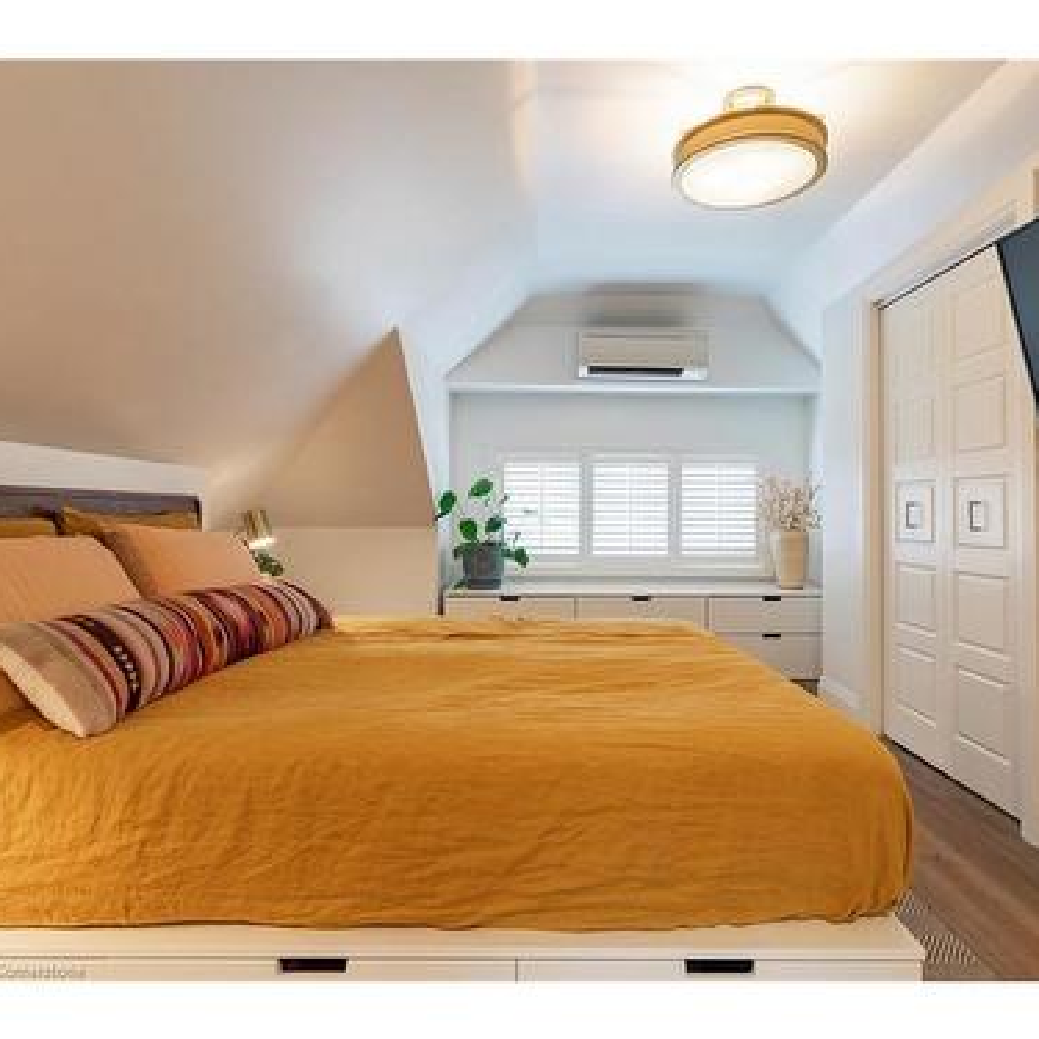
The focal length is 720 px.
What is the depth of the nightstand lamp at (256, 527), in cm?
365.1
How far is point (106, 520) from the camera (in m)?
2.066
